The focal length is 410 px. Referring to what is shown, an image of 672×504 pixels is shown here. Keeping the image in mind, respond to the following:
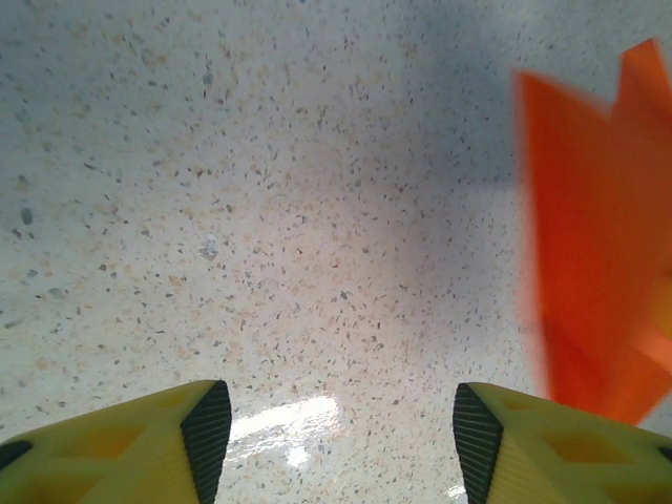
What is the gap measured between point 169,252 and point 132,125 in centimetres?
5.1

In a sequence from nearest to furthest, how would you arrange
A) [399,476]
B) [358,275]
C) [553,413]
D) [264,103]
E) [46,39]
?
[553,413], [46,39], [264,103], [358,275], [399,476]

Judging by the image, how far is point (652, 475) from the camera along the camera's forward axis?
0.06 meters

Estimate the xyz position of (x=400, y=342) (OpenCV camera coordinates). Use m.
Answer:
(0.037, 0.052, 0.234)

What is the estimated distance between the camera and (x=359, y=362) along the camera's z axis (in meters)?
0.22

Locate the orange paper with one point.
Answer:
(599, 264)

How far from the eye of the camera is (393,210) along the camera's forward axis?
0.23 metres

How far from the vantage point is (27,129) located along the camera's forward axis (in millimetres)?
139

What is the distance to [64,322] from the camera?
0.15 meters

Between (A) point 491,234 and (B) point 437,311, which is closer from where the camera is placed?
(B) point 437,311

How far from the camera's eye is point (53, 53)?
141mm

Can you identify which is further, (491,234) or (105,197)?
(491,234)

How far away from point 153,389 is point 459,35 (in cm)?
25.2

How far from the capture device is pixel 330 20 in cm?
19.8

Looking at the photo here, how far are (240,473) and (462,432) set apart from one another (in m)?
0.13

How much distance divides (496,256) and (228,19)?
0.21 m

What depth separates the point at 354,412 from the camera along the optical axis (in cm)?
21.9

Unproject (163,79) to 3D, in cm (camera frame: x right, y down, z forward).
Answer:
(-6.8, -6.8, 16.0)
